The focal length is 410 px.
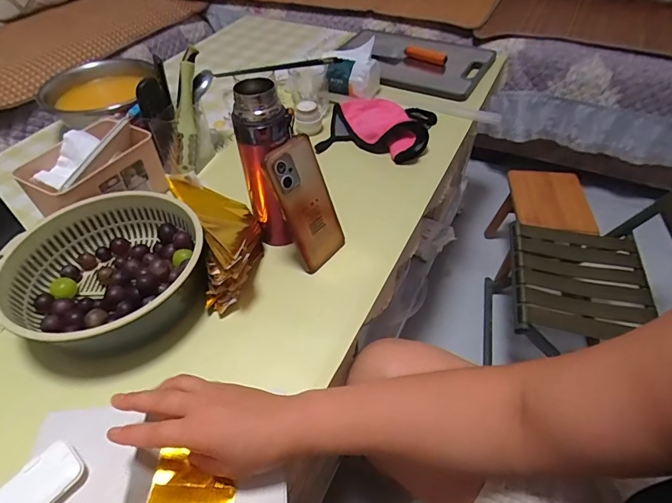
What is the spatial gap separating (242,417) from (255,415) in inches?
0.43

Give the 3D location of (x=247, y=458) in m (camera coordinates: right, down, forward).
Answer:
(-0.073, 0.170, 0.340)

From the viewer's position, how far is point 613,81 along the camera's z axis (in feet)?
3.965

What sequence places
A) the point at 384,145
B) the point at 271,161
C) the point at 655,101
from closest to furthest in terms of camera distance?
the point at 271,161 < the point at 384,145 < the point at 655,101

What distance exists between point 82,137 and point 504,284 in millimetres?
988

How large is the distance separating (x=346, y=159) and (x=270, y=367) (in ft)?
1.304

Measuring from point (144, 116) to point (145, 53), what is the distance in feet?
3.351

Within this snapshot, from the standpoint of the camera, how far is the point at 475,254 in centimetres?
125.6

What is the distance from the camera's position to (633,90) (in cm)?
117.8

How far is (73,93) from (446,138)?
2.422 ft

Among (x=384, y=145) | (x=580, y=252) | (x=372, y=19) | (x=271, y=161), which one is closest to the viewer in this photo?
(x=271, y=161)

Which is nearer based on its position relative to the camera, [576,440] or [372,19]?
[576,440]

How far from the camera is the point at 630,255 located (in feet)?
2.850

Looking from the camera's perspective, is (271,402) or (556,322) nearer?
(271,402)

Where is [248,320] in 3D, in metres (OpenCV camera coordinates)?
(-0.106, 0.085, 0.504)

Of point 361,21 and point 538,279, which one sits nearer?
point 538,279

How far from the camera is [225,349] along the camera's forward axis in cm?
48.7

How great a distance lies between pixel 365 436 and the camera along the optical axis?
358 millimetres

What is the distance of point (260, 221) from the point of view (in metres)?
0.560

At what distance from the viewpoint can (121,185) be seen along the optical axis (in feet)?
1.948

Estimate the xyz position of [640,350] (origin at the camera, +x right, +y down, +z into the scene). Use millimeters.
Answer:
(203, 66, 276)

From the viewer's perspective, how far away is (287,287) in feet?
1.736

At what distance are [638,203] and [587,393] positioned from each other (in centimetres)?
146.2
